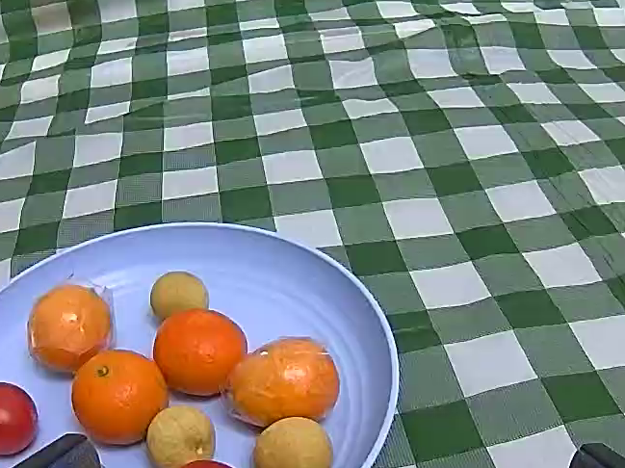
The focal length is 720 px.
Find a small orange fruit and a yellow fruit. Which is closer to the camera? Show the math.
Small orange fruit: pixel (198, 345), depth ≈ 28.9 cm
Yellow fruit: pixel (295, 445), depth ≈ 25.4 cm
Comparison: 25.4 < 28.9
Closer to the camera: yellow fruit
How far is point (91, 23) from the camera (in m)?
0.61
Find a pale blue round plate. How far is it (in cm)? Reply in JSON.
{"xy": [273, 284], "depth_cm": 34.4}
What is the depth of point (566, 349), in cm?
31.6
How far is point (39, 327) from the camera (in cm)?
29.7
